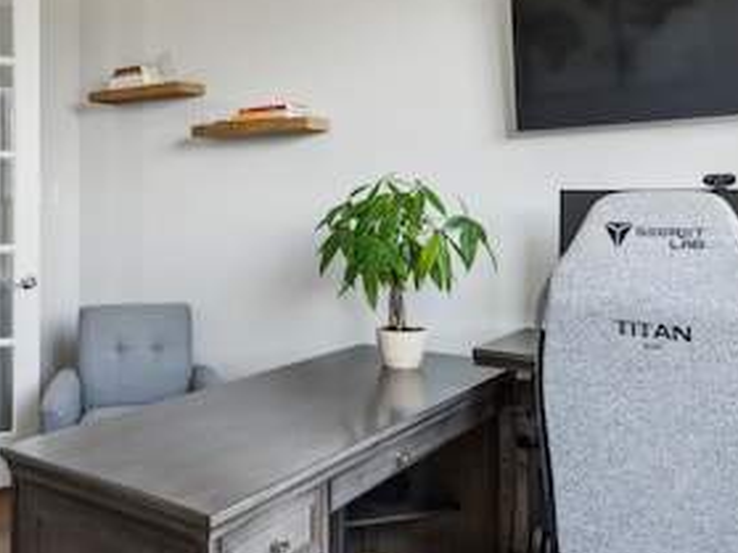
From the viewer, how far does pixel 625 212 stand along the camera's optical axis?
159 cm

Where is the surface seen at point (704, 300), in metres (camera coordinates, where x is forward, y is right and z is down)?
(1.51, 0.57, 0.03)

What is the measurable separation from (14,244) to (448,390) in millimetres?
2031

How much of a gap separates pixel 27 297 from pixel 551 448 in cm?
244

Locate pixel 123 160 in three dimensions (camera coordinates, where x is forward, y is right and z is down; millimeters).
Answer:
(3565, -1191, -561)

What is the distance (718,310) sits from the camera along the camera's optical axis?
1502mm

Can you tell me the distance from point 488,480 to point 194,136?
1785mm

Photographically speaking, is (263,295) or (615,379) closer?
(615,379)

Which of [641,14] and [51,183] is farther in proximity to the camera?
[51,183]

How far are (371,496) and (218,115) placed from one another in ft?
5.49

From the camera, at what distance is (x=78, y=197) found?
3.70 meters

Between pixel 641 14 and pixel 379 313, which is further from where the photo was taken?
pixel 379 313

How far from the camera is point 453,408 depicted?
2219 mm

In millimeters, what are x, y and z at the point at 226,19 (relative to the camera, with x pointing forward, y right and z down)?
(3238, -625, -1118)

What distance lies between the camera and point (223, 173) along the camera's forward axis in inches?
129

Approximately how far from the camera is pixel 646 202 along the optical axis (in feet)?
5.21

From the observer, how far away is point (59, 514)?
1.49 m

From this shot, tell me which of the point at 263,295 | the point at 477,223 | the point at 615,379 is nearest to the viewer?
the point at 615,379

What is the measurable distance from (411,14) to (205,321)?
1552 millimetres

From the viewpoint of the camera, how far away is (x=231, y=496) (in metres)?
1.39

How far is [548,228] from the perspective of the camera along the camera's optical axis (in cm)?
265

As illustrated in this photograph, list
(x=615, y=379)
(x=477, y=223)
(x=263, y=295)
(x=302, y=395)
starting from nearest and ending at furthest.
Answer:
(x=615, y=379), (x=302, y=395), (x=477, y=223), (x=263, y=295)

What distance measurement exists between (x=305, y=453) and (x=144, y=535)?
1.27 feet
